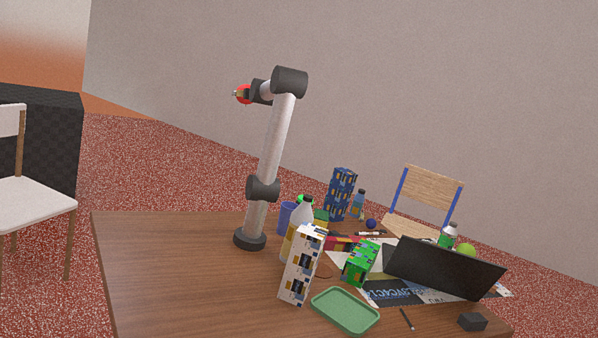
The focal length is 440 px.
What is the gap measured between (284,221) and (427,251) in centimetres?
46.1

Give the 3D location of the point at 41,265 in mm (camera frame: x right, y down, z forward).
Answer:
(-1394, 526, 2391)

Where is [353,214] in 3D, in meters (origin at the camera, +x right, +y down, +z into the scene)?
(0.222, 0.185, 1.795)

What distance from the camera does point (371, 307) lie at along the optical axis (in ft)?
3.938

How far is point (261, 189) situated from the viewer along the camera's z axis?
127.8 cm

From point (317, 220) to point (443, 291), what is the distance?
1.603 ft

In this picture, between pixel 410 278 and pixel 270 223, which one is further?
pixel 270 223

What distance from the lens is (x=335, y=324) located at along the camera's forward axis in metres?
1.105

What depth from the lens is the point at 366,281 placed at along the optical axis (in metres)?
1.348

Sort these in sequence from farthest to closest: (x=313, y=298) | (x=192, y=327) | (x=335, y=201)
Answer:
(x=335, y=201), (x=313, y=298), (x=192, y=327)

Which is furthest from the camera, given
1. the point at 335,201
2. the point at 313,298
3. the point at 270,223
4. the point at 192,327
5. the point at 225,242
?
the point at 335,201

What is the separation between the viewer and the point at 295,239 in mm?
1096

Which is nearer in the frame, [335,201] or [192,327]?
[192,327]

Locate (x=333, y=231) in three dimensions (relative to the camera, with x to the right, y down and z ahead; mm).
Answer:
(121, 220, 1555)

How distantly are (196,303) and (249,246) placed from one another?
306mm

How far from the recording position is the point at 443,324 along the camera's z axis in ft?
4.058

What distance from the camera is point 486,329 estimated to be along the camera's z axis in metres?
1.273

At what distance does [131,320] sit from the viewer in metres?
0.943

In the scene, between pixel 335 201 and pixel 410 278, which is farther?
pixel 335 201

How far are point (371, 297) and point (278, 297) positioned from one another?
0.950ft

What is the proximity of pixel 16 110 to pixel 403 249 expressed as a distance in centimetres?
195.9

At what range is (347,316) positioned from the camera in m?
1.151

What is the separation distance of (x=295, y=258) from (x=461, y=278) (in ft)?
1.852
